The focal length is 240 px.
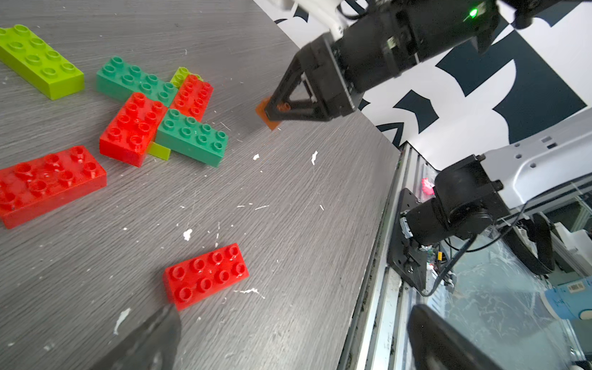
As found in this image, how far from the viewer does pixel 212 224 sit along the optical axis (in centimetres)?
24.4

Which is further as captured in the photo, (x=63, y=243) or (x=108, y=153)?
(x=108, y=153)

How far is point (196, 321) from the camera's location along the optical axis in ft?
0.636

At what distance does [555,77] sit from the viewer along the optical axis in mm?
512

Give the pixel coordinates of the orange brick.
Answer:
[265,118]

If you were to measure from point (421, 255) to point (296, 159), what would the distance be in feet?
0.847

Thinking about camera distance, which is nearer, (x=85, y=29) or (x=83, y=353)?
(x=83, y=353)

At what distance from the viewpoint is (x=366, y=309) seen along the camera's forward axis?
0.996 ft

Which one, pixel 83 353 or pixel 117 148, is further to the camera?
pixel 117 148

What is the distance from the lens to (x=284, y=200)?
1.049 ft

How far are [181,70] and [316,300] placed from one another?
0.305 m

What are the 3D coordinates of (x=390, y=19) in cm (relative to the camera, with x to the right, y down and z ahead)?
(7.6, -12.5, 19.5)

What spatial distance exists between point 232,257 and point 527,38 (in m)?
0.687

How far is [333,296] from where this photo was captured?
284mm

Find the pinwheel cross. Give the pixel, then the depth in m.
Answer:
(163, 118), 0.234 m

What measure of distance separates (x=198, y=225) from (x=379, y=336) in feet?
0.800

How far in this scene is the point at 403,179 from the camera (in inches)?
21.88

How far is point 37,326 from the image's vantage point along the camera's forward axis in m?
0.144

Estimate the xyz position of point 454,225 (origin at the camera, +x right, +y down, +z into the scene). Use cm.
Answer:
(23.0, 5.5, 35.7)
